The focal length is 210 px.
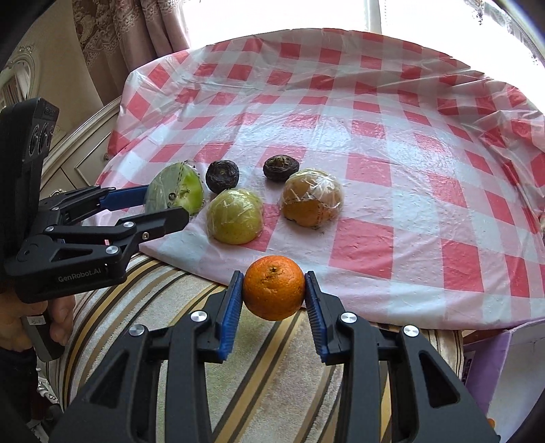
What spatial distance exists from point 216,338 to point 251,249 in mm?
123

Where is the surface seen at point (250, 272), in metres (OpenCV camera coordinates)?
(-0.013, 0.025, 0.112)

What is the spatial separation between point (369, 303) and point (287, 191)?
0.123m

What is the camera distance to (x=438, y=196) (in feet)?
0.634

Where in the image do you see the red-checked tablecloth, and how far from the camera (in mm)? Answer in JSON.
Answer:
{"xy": [392, 136], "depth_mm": 272}

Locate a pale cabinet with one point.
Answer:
[78, 150]

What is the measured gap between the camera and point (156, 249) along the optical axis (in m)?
0.206

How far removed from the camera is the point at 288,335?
0.426 ft

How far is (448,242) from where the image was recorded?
0.520 ft

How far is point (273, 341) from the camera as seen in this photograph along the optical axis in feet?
0.411

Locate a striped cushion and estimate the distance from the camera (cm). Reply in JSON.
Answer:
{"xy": [290, 375], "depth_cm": 10.4}

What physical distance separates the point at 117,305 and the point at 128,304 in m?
0.014

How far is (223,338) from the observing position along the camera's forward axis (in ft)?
0.229

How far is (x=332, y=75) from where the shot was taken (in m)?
0.414

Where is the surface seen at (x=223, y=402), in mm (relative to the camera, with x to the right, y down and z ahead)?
(-30, 104, 88)

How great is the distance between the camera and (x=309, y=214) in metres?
0.185

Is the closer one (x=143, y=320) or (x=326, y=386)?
(x=326, y=386)

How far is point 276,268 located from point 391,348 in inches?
2.72

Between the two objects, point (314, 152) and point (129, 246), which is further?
point (314, 152)

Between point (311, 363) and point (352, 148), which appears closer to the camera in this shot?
point (311, 363)
